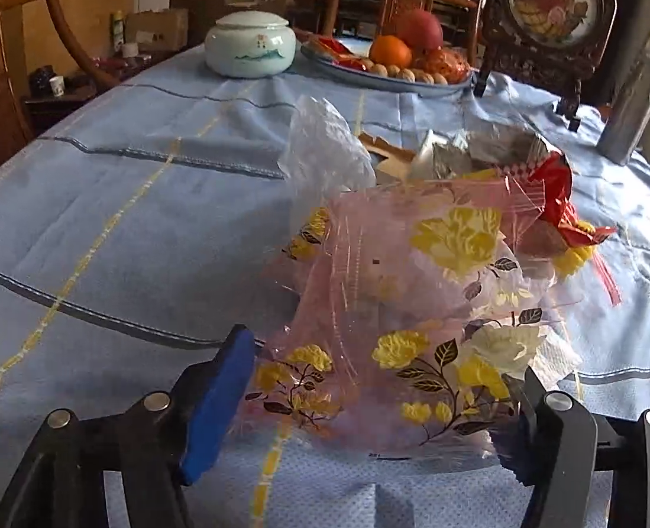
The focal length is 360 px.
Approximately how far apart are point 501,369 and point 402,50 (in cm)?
56.4

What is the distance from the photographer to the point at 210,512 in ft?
0.336

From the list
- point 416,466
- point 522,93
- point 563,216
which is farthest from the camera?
point 522,93

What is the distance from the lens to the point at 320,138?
155 millimetres

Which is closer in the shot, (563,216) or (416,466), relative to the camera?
(416,466)

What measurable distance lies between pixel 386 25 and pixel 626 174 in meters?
1.017

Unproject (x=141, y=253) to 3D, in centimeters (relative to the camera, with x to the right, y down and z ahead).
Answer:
(-11.5, -0.4, 20.6)

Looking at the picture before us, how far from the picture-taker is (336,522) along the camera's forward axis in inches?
4.07

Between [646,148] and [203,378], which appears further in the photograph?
[646,148]

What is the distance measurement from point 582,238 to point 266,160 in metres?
0.244

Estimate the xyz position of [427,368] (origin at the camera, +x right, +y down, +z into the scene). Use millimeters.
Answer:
(28, 29, 95)

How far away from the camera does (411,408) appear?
0.311ft

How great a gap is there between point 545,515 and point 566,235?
180mm

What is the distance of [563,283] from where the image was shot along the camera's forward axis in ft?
0.748

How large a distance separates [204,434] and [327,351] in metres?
0.046

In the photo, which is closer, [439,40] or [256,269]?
[256,269]

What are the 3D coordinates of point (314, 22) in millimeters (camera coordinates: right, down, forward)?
(-169, -2556, 3262)

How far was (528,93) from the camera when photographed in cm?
66.2

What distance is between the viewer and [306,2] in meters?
3.271

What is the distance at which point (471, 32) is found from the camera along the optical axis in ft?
3.415

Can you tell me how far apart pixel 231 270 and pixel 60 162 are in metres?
0.217

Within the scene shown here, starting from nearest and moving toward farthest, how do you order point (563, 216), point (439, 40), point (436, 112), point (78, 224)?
point (563, 216) → point (78, 224) → point (436, 112) → point (439, 40)

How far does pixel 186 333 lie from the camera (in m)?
0.173
